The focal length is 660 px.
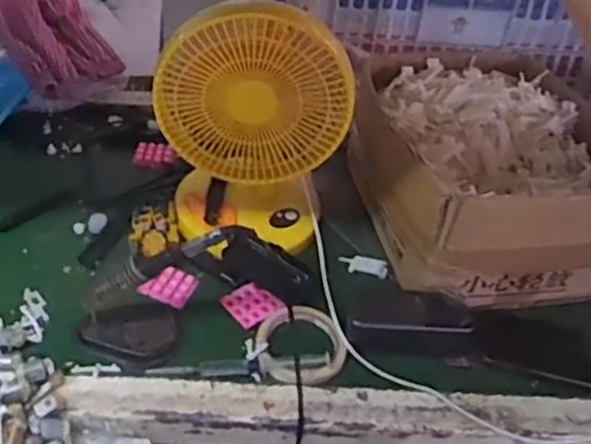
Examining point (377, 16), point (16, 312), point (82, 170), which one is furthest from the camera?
point (377, 16)

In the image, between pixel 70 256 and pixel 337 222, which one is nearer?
pixel 70 256

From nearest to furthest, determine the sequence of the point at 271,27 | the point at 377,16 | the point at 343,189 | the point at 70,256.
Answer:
the point at 271,27 → the point at 70,256 → the point at 343,189 → the point at 377,16

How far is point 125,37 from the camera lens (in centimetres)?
116.5

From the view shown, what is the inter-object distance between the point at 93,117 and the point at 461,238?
0.595 metres

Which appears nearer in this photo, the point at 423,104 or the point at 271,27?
the point at 271,27

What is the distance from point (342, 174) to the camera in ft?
3.413

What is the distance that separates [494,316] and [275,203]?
303 mm

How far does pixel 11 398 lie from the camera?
627 mm

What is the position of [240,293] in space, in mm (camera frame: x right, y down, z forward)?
(-68, 82, 803)

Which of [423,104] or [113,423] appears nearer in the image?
[113,423]

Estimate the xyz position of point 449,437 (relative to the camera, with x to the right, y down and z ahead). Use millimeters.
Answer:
(146, 205, 703)

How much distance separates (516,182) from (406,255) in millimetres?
162

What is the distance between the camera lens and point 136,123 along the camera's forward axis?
1.020m

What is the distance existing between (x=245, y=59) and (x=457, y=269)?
0.331 m

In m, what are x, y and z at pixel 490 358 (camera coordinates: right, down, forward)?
(0.208, 0.143, 0.779)

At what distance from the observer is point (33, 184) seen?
901mm

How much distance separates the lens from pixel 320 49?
0.668m

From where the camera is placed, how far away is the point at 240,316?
30.48 inches

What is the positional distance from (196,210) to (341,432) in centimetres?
33.1

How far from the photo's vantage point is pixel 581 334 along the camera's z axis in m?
0.873

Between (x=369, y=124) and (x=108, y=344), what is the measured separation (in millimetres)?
424

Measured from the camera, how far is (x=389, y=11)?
1.327 metres
